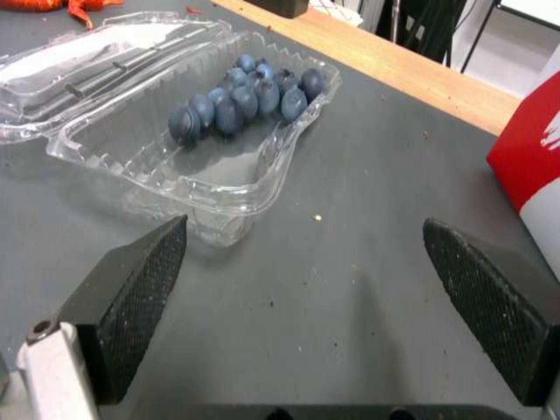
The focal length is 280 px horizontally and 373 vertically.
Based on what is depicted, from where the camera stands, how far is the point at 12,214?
0.415 ft

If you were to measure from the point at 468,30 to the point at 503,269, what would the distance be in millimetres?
2494

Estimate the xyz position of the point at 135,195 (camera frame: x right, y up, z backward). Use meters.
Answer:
(-0.075, 0.006, -0.146)

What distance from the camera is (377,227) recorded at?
0.178 m

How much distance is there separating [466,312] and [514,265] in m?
0.019

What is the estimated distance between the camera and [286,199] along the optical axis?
0.175 m

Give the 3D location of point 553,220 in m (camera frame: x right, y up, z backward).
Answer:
(0.181, -0.005, -0.184)

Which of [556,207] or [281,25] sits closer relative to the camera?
[556,207]

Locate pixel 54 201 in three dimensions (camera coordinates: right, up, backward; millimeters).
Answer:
(-109, 3, -136)

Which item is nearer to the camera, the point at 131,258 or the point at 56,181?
the point at 131,258

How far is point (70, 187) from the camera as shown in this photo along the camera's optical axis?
5.63 inches

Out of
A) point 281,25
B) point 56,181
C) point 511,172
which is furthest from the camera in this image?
point 281,25

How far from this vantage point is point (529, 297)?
0.234ft

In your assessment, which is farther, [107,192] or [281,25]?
[281,25]

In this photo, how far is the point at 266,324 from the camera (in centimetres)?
12.1

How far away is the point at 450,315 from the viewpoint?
146 millimetres

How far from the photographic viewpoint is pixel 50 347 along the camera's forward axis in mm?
62

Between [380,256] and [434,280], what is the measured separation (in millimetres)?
32

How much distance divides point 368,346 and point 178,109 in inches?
5.95

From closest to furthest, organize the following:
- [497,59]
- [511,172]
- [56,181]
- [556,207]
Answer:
1. [56,181]
2. [556,207]
3. [511,172]
4. [497,59]

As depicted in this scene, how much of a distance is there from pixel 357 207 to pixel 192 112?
0.383 ft

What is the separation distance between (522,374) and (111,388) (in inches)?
4.15

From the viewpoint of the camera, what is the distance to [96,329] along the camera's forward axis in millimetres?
66
